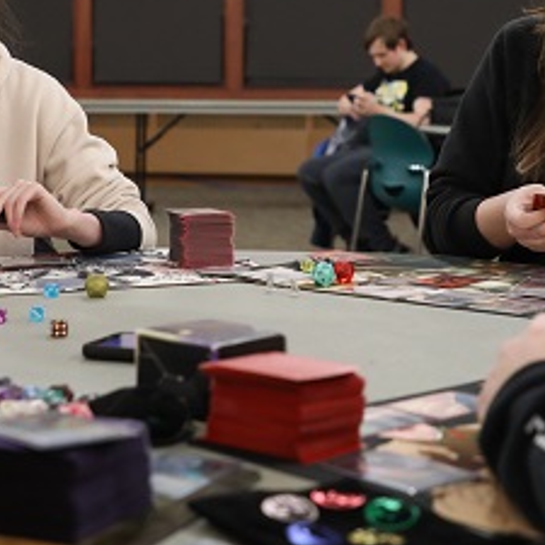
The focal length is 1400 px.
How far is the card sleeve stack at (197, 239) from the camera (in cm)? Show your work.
Edges: (168, 239), (234, 239)
Real size ~ 12.2 cm
Size in the image = 234 - 168 = 66 px
Distance = focal length * real size / size in the image = 1400 * 12.2 / 66 = 258.8 cm
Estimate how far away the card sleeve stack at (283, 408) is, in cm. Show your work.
Edges: (208, 407), (365, 407)
Real size ~ 14.7 cm
Size in the image = 365 - 208 = 157 px
Distance = focal length * real size / size in the image = 1400 * 14.7 / 157 = 131.1 cm
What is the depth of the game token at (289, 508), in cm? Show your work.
Edges: (260, 509), (318, 509)
Real size ~ 4.7 cm
Size in the image = 318 - 260 = 58 px
Distance = focal length * real size / size in the image = 1400 * 4.7 / 58 = 113.4 cm
